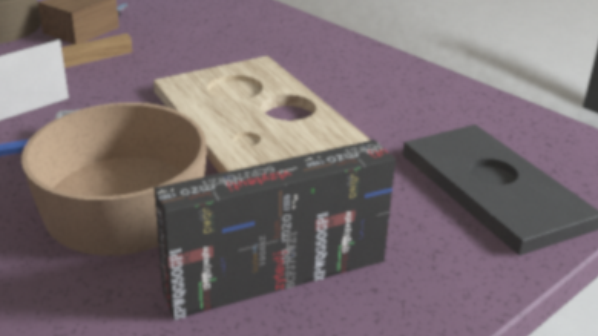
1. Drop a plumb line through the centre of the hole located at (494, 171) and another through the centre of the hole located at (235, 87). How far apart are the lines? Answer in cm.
24.9
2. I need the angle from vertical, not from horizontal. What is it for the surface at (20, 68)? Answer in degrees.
0
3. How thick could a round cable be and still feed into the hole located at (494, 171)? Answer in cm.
3.6
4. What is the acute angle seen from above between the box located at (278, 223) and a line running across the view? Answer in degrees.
25
